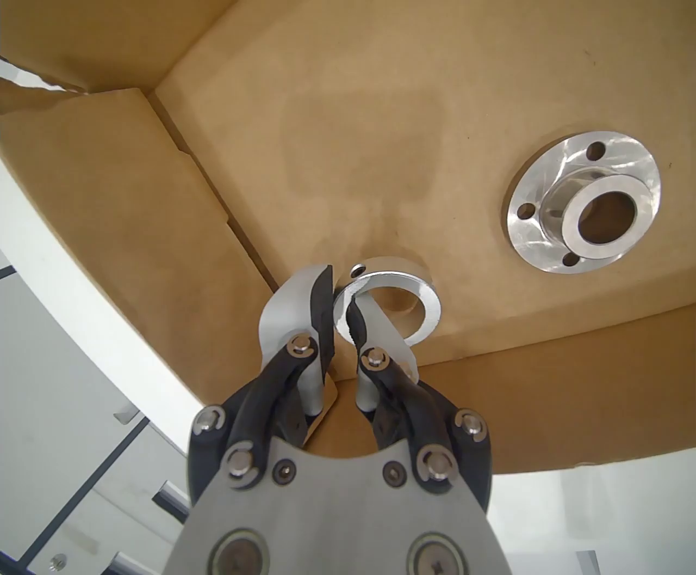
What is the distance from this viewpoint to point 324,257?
0.464ft

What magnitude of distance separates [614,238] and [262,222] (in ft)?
0.495

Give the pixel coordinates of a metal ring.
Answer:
(426, 304)

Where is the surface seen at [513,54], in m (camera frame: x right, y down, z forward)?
(0.062, -0.085, 0.085)

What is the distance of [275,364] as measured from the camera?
81 millimetres

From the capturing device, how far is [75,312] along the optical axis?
0.212 metres

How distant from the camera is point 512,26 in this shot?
0.081 metres

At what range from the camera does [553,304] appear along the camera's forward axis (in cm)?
12.3

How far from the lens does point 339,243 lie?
0.136 metres

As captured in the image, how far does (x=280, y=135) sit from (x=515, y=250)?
120 mm

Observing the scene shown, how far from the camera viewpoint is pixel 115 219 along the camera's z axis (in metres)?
0.105

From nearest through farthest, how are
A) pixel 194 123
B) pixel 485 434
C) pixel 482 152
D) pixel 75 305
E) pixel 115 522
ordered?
pixel 485 434, pixel 482 152, pixel 194 123, pixel 75 305, pixel 115 522

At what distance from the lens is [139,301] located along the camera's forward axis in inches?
4.24

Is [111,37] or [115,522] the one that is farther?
[115,522]

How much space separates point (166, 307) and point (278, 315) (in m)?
0.059

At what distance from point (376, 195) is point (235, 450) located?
11.0 cm

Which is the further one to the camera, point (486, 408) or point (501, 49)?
point (486, 408)

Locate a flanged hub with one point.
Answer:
(584, 205)

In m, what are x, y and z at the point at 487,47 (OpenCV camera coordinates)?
(0.054, -0.088, 0.087)
